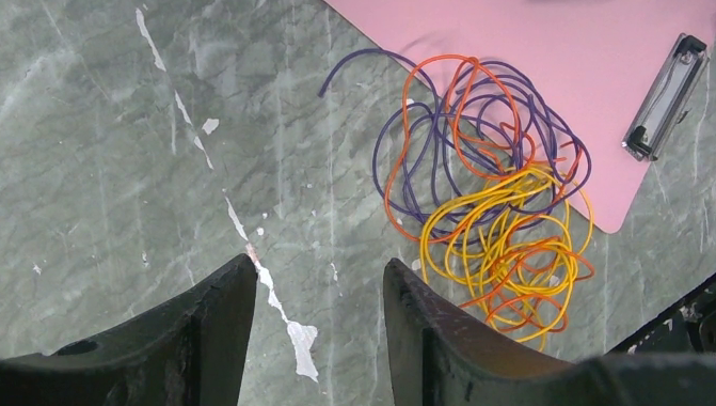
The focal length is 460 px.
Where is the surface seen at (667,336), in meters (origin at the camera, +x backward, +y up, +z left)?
(-0.362, -0.103, -0.239)

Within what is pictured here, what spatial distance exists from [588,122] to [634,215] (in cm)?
8.1

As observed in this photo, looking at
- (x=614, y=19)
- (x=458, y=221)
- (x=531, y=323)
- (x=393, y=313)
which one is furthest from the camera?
(x=614, y=19)

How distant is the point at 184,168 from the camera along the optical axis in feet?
0.747

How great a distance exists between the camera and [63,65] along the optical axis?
0.206m

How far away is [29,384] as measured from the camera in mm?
41

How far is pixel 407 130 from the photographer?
0.252 m

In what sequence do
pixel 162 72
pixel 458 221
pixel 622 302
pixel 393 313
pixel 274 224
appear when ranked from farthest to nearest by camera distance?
pixel 622 302, pixel 458 221, pixel 274 224, pixel 162 72, pixel 393 313

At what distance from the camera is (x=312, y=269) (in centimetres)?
25.5

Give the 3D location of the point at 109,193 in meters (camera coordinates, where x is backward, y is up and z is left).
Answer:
(-0.216, 0.004, 0.120)

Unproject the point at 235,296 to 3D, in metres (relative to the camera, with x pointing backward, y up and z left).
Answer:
(-0.116, -0.024, 0.031)

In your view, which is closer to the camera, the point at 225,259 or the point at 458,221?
the point at 225,259

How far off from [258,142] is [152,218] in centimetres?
6.6

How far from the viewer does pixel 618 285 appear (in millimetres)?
340

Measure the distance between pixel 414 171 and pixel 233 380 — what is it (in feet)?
0.599

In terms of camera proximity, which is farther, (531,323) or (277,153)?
(531,323)

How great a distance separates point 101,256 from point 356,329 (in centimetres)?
14.1

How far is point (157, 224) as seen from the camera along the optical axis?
224mm

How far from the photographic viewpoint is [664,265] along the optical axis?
35.6 cm

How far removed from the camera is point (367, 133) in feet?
0.861

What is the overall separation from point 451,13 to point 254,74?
0.408 ft

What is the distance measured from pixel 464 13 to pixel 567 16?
0.078 metres

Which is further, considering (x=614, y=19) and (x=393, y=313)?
(x=614, y=19)
